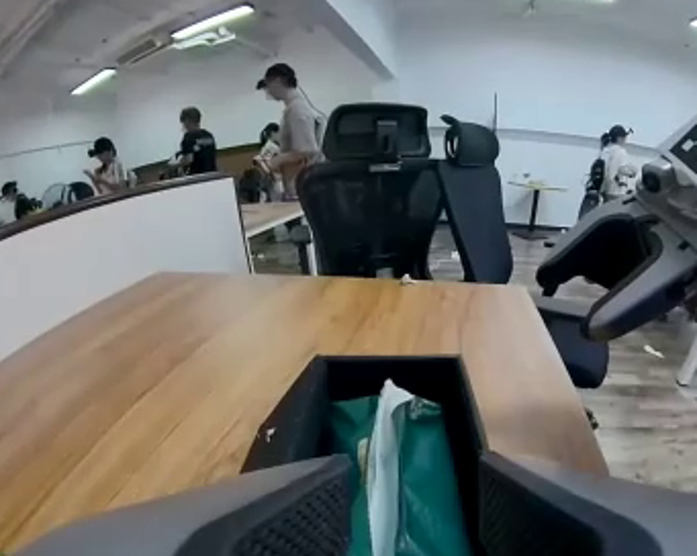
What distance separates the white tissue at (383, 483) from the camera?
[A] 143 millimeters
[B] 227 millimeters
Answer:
[A] 143 millimeters
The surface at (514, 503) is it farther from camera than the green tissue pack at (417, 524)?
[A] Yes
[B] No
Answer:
[B] No
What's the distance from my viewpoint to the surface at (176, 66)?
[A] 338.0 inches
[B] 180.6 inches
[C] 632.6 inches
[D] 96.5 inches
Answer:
[B] 180.6 inches
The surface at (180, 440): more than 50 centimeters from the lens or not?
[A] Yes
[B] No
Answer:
[B] No
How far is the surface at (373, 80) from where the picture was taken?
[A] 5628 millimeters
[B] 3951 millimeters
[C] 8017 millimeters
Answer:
[B] 3951 millimeters
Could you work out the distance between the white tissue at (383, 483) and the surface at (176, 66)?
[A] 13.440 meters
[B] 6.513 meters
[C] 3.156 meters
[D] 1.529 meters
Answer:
[B] 6.513 meters
